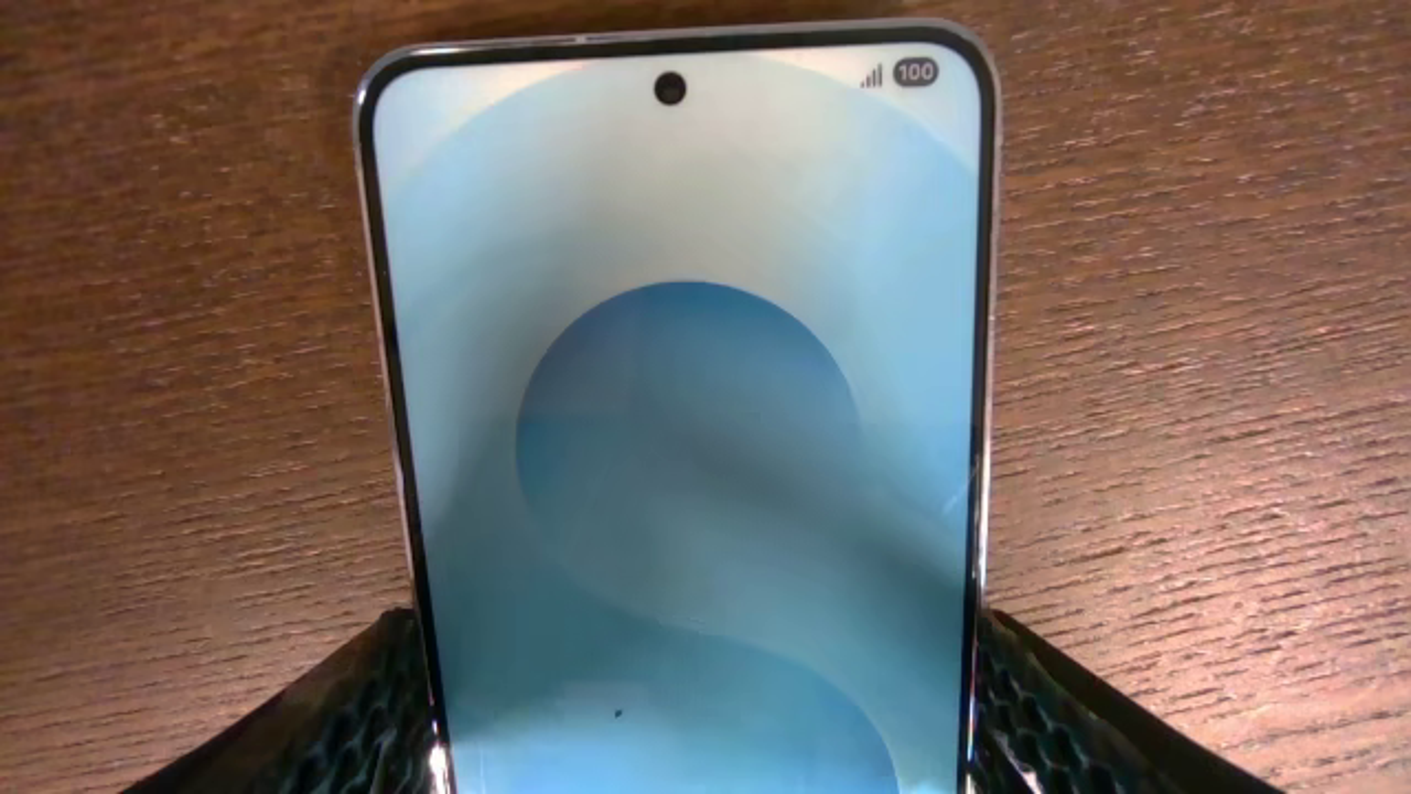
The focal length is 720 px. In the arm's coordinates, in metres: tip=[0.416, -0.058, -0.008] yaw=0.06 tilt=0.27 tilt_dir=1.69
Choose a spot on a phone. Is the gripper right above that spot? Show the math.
Phone: pixel (684, 208)
Where the gripper would land: (700, 651)
Error right in the picture ≈ -0.002 m
Error up in the picture ≈ 0.056 m
Picture right, in the arm's axes = (cos(yaw), sin(yaw)) = (cos(0.06), sin(0.06)) = (0.998, 0.060)
Picture up, in the arm's axes = (-sin(yaw), cos(yaw)) = (-0.060, 0.998)
Move = error right * picture right + error up * picture up = -0.002 * (0.998, 0.060) + 0.056 * (-0.060, 0.998) = (-0.005, 0.056) m
New position = tip + move = (0.416, -0.058) + (-0.005, 0.056) = (0.411, -0.002) m
Length of the move = sqrt((-0.005)^2 + 0.056^2) = 0.056 m
Lined up (within 0.02 m)? 0.056 >= 0.02, so no
